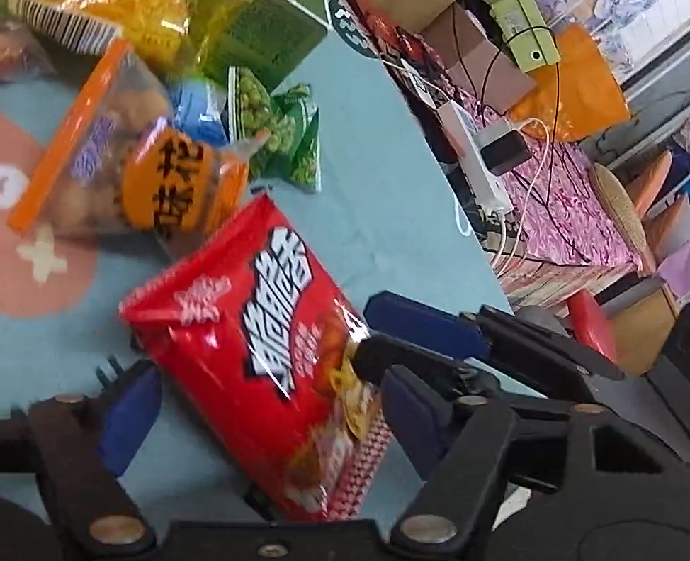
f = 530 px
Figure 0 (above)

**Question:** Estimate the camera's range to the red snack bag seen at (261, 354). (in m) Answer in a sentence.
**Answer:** The z-distance from the camera to the red snack bag seen at (261, 354) is 0.142 meters.

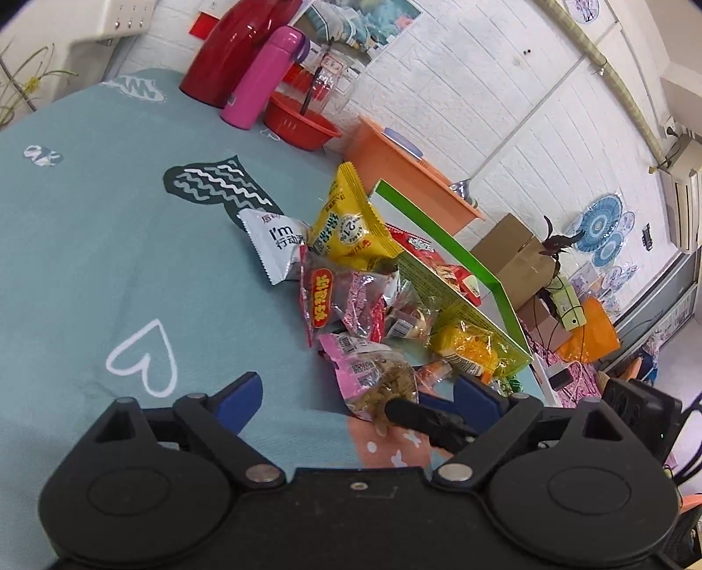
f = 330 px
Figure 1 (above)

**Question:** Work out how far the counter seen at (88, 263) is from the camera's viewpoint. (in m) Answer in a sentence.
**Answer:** The distance from the camera to the counter seen at (88, 263) comes out to 0.152 meters.

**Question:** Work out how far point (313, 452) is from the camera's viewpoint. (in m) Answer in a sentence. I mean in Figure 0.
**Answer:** The scene depth at point (313, 452) is 0.148 meters.

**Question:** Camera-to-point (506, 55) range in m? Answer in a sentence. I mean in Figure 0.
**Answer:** Relative to the camera, point (506, 55) sits at a depth of 0.925 meters.

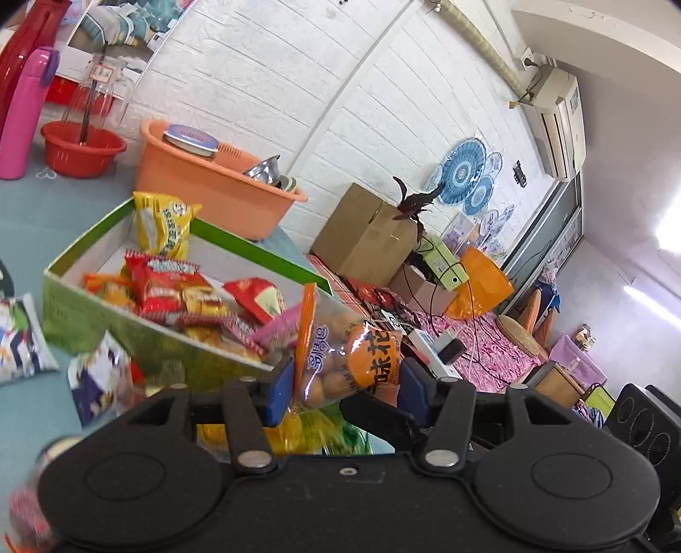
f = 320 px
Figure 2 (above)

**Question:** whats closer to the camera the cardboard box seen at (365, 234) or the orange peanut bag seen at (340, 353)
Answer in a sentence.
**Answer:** Of the cardboard box seen at (365, 234) and the orange peanut bag seen at (340, 353), the camera is closer to the orange peanut bag.

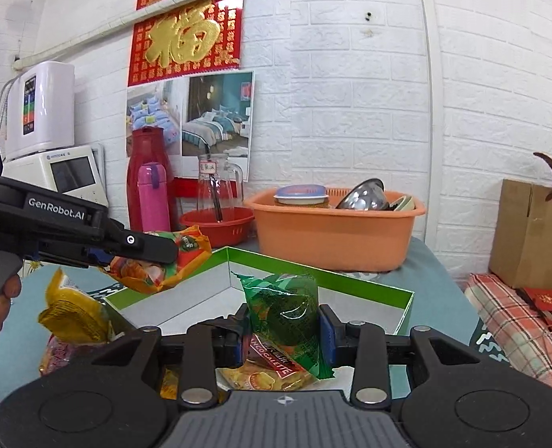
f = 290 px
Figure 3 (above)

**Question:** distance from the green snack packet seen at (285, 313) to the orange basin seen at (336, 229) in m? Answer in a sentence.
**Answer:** The straight-line distance between the green snack packet seen at (285, 313) and the orange basin seen at (336, 229) is 0.353 meters.

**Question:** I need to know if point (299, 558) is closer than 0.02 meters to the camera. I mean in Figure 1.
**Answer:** No.

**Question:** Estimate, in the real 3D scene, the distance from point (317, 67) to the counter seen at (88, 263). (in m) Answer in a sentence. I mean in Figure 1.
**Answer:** From point (317, 67) to the counter seen at (88, 263) it is 0.568 meters.

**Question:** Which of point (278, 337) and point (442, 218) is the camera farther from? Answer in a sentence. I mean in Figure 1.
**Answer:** Between point (442, 218) and point (278, 337), the one that lies farther from the camera is point (442, 218).

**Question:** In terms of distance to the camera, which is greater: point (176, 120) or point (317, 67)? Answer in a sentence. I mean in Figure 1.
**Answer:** Of point (176, 120) and point (317, 67), the one sitting further away is point (317, 67).

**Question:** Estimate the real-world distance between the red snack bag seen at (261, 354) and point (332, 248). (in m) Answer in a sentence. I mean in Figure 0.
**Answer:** The vector from the red snack bag seen at (261, 354) to point (332, 248) has a length of 0.122 meters.

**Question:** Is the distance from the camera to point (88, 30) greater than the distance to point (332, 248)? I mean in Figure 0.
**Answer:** No.

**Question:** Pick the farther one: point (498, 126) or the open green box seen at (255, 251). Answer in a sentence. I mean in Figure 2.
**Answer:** Of point (498, 126) and the open green box seen at (255, 251), the one with the larger depth is point (498, 126).

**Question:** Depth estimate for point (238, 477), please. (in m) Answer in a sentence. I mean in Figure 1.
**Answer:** The depth of point (238, 477) is 0.056 meters.

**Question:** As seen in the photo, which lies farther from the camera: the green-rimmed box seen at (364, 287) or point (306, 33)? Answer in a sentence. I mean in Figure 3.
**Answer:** Between the green-rimmed box seen at (364, 287) and point (306, 33), the greater distance from the camera belongs to point (306, 33).

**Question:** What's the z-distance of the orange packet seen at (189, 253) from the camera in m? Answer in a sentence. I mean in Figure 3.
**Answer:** The depth of the orange packet seen at (189, 253) is 0.204 meters.

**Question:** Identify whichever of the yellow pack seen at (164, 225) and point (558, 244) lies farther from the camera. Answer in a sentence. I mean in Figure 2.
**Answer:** Measured from the camera, the farther of the yellow pack seen at (164, 225) and point (558, 244) is point (558, 244).

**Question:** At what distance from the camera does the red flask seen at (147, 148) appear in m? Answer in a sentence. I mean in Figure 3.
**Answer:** The red flask seen at (147, 148) appears at a camera distance of 0.644 meters.

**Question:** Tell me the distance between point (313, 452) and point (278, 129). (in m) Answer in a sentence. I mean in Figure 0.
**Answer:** The distance separating point (313, 452) and point (278, 129) is roughly 0.139 meters.

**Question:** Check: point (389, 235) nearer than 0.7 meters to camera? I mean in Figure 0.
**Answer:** Yes.

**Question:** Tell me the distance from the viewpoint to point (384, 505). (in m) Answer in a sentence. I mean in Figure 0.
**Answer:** Relative to the camera, point (384, 505) sits at a depth of 0.201 meters.

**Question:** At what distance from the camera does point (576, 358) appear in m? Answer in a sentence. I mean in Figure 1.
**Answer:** Along the camera's viewing axis, point (576, 358) is 1.196 meters out.

